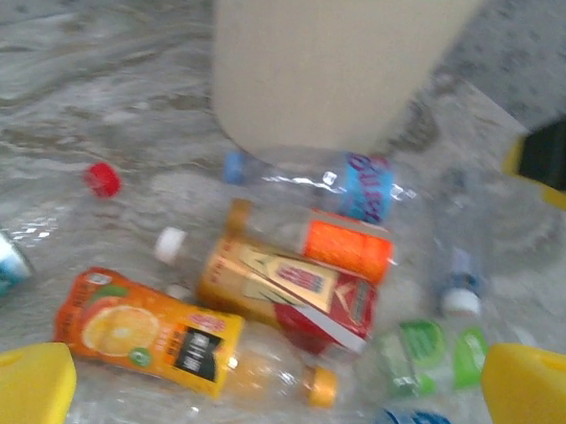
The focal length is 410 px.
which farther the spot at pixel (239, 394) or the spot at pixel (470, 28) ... The spot at pixel (470, 28).
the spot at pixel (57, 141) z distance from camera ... 41.0 centimetres.
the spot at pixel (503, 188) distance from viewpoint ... 54.3 centimetres.
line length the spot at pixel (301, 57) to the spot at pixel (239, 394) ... 26.3 centimetres.
